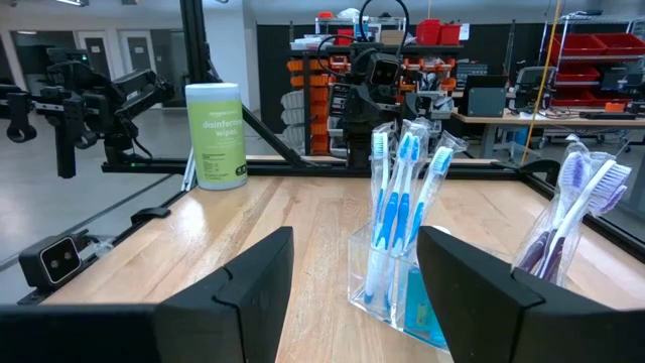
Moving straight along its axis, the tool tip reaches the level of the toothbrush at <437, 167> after 0.231 meters.
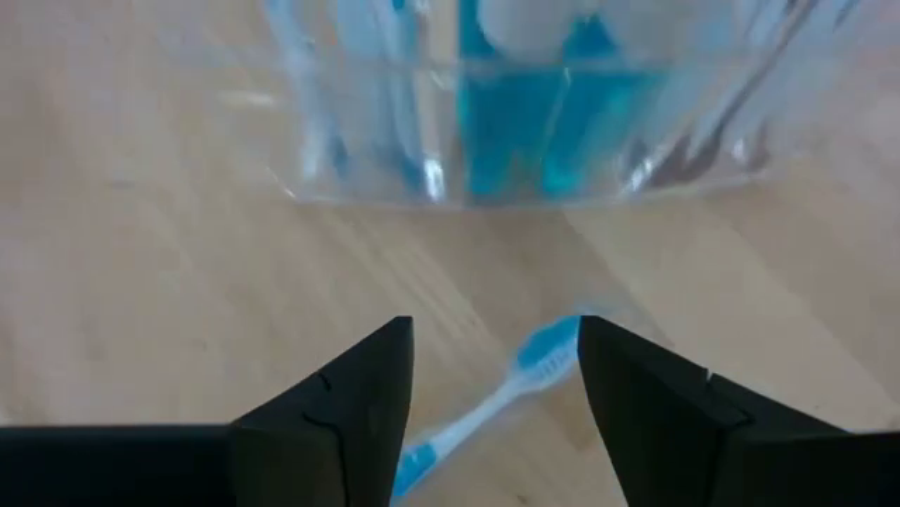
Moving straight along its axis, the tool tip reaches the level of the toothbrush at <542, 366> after 0.031 meters.
